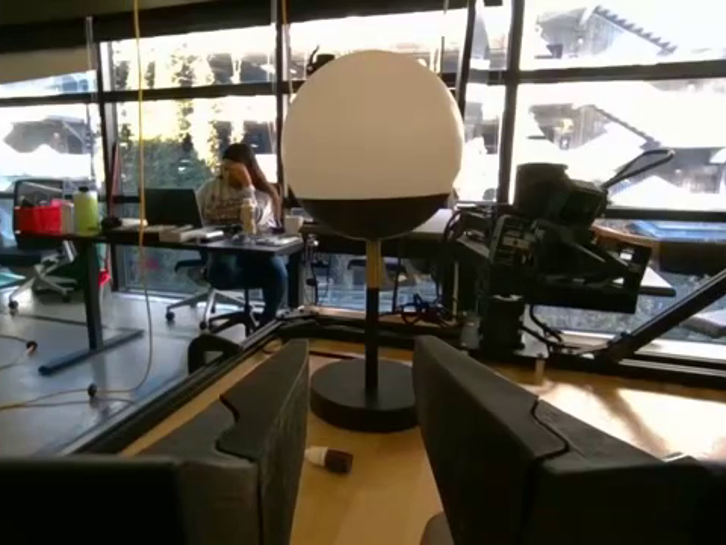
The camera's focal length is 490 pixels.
* **can see the desk:** Yes
* **distance from camera to the surface at (682,97):** 9.4 feet
* **person (x, y):** (241,191)
